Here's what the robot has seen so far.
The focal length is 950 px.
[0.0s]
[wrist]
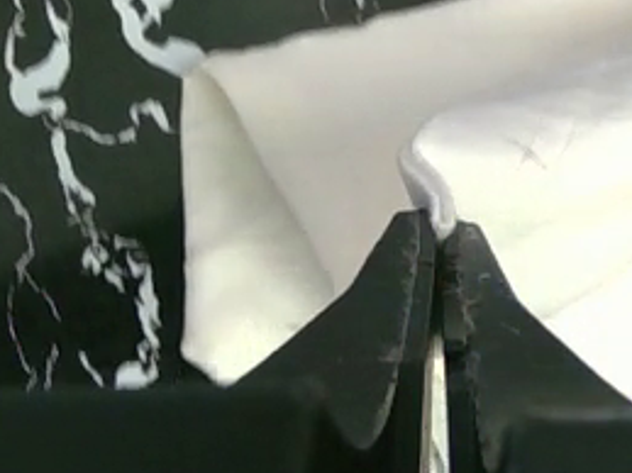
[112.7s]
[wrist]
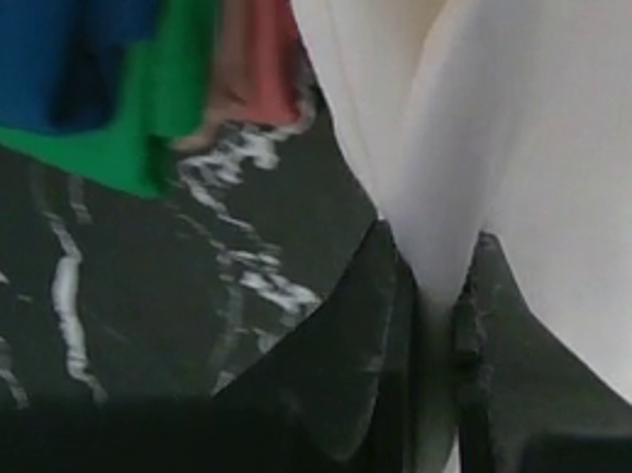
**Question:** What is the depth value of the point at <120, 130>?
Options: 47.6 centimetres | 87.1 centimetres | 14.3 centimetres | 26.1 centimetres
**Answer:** 26.1 centimetres

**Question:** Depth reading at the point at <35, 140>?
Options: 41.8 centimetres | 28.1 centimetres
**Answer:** 28.1 centimetres

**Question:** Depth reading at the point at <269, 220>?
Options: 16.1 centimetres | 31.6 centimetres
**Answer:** 31.6 centimetres

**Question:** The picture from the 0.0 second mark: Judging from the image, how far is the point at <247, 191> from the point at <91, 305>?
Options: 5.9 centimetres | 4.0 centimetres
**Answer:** 5.9 centimetres

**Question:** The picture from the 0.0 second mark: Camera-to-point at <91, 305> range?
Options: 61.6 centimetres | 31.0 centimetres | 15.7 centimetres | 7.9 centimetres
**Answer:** 31.0 centimetres

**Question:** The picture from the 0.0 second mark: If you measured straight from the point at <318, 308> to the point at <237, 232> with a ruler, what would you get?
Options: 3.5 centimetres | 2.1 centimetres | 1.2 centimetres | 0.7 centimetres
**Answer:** 3.5 centimetres

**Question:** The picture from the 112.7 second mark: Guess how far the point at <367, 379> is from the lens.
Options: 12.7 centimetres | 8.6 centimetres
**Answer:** 8.6 centimetres

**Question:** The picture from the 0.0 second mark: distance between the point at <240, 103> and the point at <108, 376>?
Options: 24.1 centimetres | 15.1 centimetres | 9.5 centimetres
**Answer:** 9.5 centimetres

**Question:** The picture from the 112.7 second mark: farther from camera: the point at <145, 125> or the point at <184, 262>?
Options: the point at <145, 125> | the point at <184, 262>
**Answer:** the point at <184, 262>

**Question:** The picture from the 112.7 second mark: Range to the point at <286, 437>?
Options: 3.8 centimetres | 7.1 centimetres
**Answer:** 3.8 centimetres

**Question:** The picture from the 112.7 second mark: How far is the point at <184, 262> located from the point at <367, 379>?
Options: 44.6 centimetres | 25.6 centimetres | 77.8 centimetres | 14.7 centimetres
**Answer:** 25.6 centimetres

